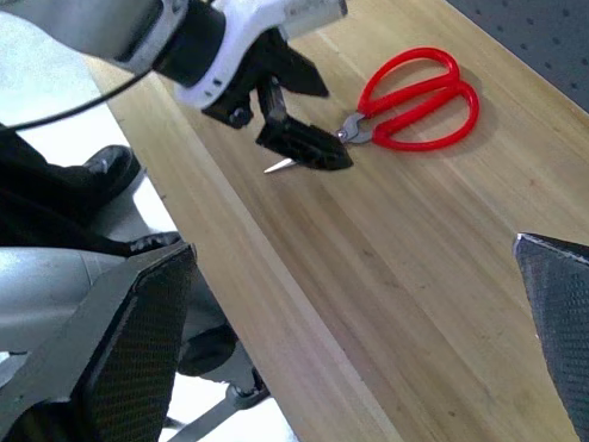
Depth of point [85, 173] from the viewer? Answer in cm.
116.7 cm
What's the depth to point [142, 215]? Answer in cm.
119.8 cm
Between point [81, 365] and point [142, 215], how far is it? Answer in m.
1.191 m
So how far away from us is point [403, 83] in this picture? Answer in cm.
36.8 cm
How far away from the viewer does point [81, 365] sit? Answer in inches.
2.4 in
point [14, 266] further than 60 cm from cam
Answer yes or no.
no
